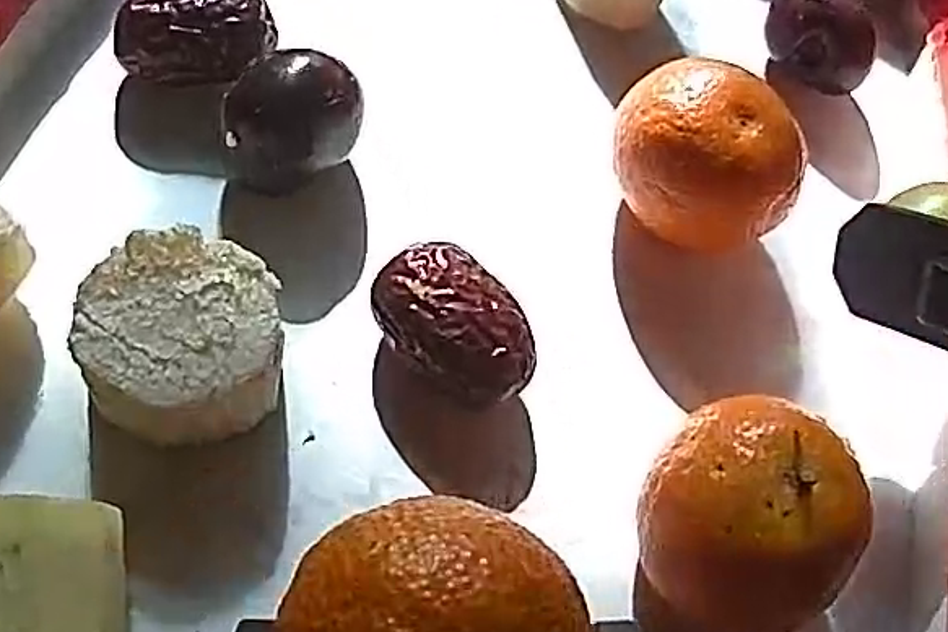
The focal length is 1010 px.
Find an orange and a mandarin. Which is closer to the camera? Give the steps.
Orange: at (433, 629), depth: about 10.1 cm
Mandarin: at (758, 506), depth: about 13.4 cm
Compare the depths: 10.1 < 13.4
Closer to the camera: orange
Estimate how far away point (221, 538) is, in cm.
14.9
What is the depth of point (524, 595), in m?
0.105
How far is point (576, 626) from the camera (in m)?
0.108
